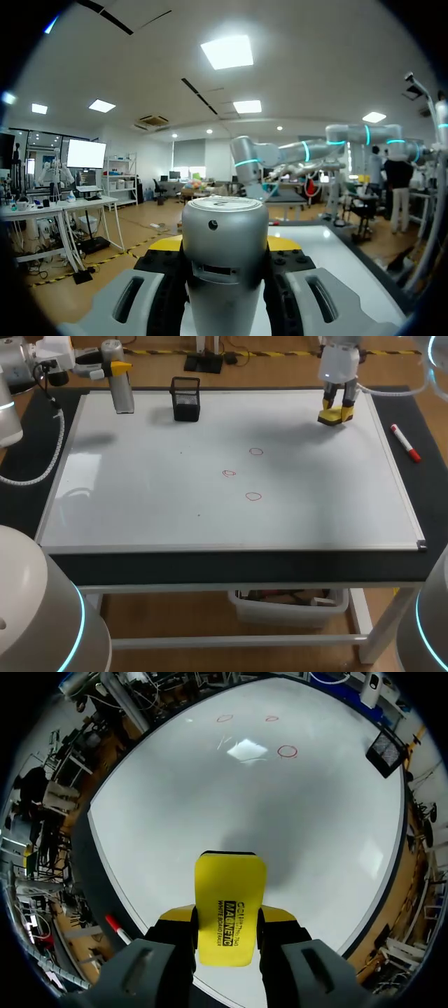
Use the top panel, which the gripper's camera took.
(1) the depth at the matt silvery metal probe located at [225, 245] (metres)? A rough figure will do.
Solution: Close to 0.07 m.
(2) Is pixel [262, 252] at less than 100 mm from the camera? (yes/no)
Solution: yes
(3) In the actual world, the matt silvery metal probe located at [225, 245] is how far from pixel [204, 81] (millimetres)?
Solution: 2702 mm or so.
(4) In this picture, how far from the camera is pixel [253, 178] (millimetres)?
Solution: Close to 581 mm.
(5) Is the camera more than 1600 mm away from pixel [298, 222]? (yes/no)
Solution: no
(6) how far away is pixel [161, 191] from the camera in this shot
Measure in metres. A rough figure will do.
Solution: It's roughly 5.16 m from the lens.
